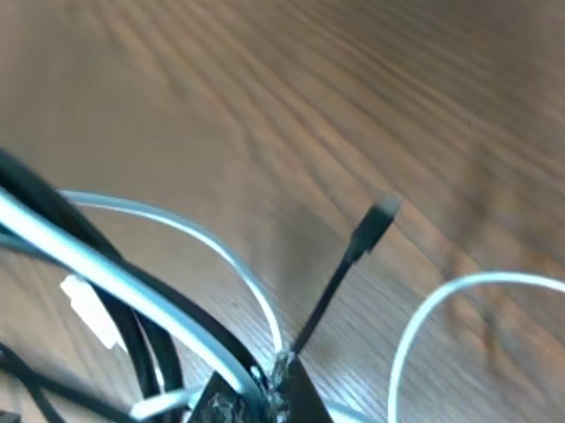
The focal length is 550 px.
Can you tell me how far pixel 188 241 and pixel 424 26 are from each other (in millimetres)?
186

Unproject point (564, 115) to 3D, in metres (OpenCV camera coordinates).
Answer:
(0.131, -0.045, 0.264)

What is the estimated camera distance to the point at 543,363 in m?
0.24

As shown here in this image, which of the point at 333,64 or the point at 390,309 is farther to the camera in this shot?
the point at 333,64

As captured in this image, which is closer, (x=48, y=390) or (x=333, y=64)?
(x=333, y=64)

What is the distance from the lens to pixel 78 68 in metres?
0.43

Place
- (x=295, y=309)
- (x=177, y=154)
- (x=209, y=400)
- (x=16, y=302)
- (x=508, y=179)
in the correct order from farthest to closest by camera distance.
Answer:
1. (x=16, y=302)
2. (x=177, y=154)
3. (x=295, y=309)
4. (x=508, y=179)
5. (x=209, y=400)

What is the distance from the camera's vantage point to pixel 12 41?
1.581ft

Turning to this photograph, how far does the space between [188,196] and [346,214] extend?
10.8 centimetres

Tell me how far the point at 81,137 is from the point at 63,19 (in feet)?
0.39

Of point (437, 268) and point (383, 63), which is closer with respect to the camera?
point (437, 268)

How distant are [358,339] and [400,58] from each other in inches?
6.09

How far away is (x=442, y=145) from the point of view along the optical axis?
286mm

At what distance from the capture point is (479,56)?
289 millimetres

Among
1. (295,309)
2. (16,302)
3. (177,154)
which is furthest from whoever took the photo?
(16,302)

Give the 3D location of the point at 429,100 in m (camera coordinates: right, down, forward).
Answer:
(0.077, -0.059, 0.295)

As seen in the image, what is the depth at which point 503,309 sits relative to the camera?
25.5 centimetres

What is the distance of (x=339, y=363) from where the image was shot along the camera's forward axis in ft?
0.93

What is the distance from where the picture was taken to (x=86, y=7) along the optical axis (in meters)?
0.44

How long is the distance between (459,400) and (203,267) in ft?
0.53

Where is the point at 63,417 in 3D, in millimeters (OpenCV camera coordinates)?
(-147, 138, 354)

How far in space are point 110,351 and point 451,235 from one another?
0.733 ft

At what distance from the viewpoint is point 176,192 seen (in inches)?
13.98
